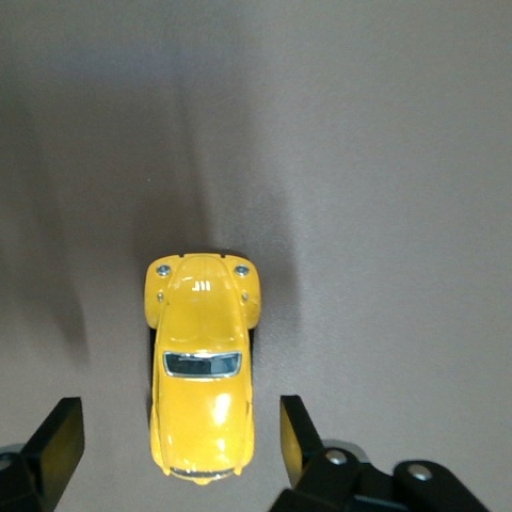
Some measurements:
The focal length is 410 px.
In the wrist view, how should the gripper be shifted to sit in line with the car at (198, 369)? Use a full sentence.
For a straight-on approach to the car at (198, 369), shift the end effector 0.7 centimeters to the right and 2.2 centimeters up.
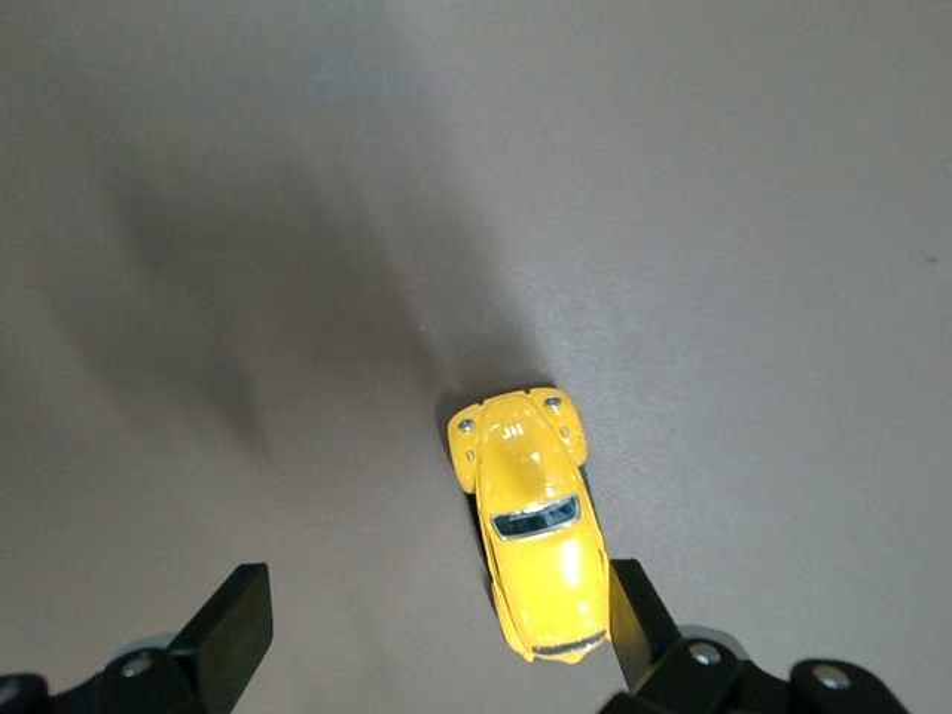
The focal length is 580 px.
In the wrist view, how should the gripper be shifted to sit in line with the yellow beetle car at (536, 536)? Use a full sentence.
For a straight-on approach to the yellow beetle car at (536, 536), shift the end effector 2.9 centimeters to the right and 0.3 centimeters up.
